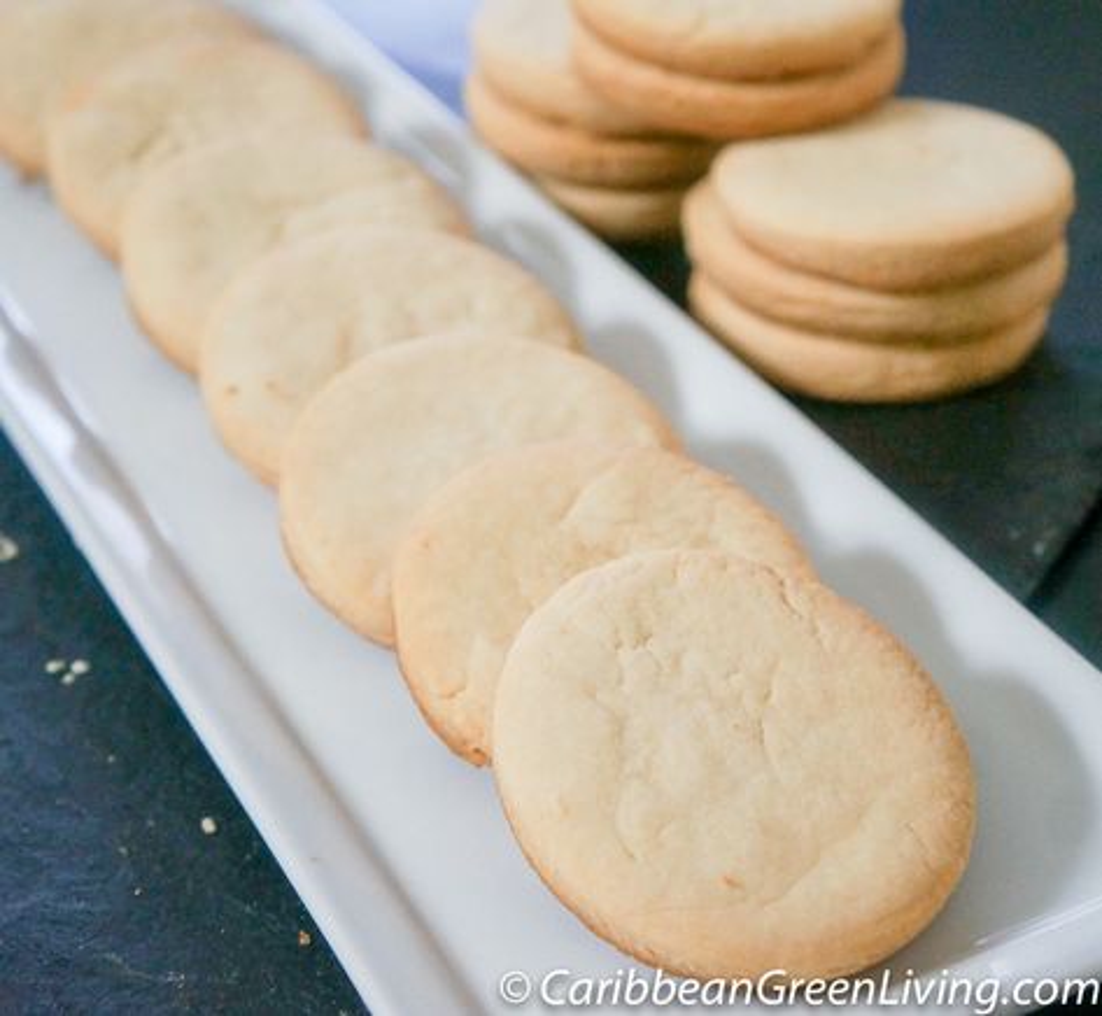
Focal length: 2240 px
Point (655, 816) from the pale cookie at (732, 770), distance? In millimeters, please.
roughly 12 mm
Can you tell how far point (1005, 553) is from the camera? In millimeters, please.
roughly 369 mm
Check whether point (171, 325) lies at a greater depth than the pale cookie at (732, 770). Return a boolean.
true
Camera distance of point (655, 816)? In millimeters, please.
roughly 282 mm
i need the depth for point (790, 10)
In millimeters, please.
roughly 394 mm
Tell me how far it is between point (1005, 553) and point (790, 10). In millimeters, please.
roughly 103 mm
